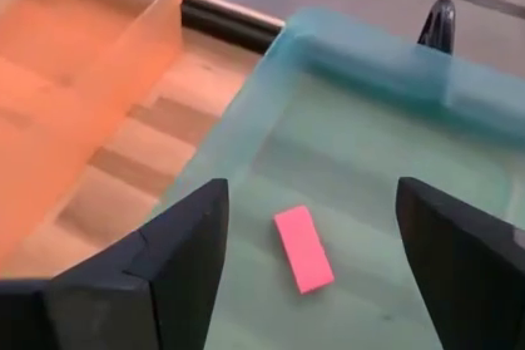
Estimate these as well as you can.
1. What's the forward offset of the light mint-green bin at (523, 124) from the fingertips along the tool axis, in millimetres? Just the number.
148
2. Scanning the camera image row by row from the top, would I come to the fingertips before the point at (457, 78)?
no
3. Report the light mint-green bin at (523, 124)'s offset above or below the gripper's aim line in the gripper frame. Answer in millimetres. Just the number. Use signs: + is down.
36
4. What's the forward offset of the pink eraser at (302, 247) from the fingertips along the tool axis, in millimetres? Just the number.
106
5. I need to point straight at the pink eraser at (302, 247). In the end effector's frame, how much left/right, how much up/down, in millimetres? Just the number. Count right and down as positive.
3, 99
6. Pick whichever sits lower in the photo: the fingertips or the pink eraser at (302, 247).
the pink eraser at (302, 247)
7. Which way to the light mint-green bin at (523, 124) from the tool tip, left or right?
right
